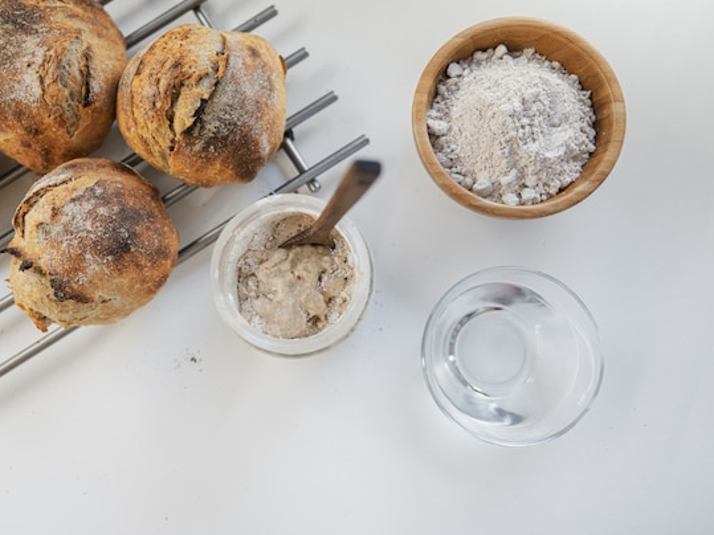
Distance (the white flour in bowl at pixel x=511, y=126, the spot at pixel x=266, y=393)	0.227 m.
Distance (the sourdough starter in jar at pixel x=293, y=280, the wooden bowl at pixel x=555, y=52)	0.211 m.
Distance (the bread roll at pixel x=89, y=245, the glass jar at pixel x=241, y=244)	0.095 m.
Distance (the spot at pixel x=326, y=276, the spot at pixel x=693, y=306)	0.242 m.
